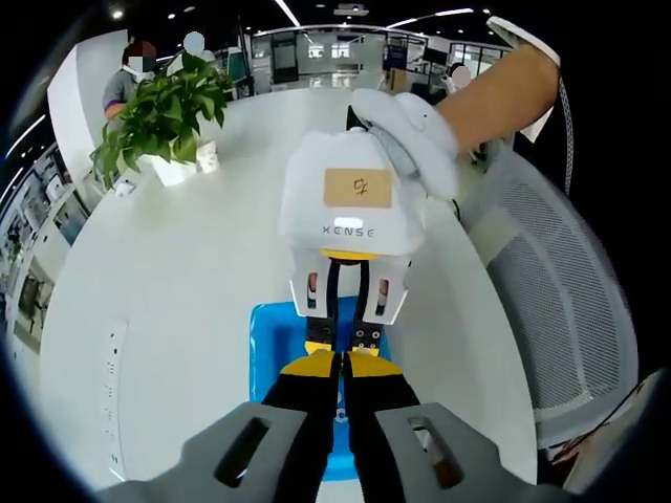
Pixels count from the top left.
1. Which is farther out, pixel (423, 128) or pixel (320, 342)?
Pixel (320, 342)
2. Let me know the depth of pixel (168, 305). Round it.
~25 cm
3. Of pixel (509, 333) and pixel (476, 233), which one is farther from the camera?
Pixel (476, 233)
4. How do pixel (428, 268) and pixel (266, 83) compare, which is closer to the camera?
Pixel (428, 268)
